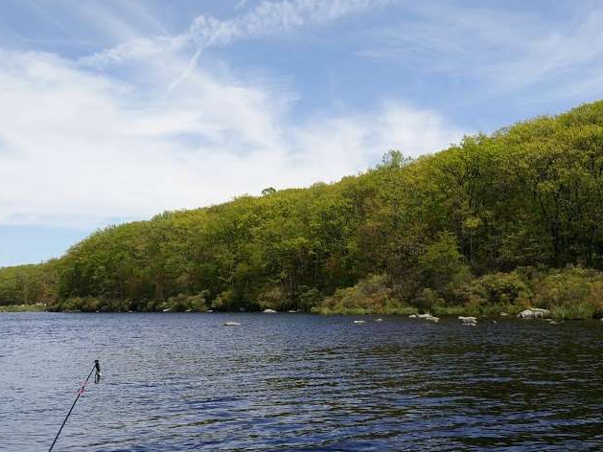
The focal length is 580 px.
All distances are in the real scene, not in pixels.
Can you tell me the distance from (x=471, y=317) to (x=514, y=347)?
977 inches

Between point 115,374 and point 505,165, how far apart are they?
215ft

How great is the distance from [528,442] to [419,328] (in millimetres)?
36240

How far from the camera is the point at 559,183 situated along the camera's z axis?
7354cm

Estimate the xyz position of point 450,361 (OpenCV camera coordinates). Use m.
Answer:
(7.25, 6.68, 28.24)

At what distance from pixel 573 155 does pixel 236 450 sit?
231 ft

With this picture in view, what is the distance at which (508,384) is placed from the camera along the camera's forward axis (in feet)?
70.4

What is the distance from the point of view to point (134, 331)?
5822cm

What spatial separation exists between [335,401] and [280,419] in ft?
10.2

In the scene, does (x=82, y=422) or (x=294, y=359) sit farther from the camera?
(x=294, y=359)

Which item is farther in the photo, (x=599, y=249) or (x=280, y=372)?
(x=599, y=249)

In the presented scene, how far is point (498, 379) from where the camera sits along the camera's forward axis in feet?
73.9

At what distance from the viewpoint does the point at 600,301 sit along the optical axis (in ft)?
180

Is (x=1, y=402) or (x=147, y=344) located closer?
(x=1, y=402)

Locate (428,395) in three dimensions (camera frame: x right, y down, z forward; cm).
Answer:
(433, 586, 1971)

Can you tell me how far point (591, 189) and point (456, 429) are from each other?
65644 millimetres

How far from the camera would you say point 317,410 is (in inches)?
700

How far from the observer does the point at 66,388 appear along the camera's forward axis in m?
23.2

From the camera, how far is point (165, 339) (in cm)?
4715

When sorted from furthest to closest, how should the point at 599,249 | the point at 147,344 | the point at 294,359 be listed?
1. the point at 599,249
2. the point at 147,344
3. the point at 294,359

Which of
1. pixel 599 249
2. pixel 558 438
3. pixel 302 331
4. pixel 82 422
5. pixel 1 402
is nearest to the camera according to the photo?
pixel 558 438

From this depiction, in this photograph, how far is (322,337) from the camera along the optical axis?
44.5 metres

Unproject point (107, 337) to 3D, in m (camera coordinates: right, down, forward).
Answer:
(-17.50, 10.12, 50.96)
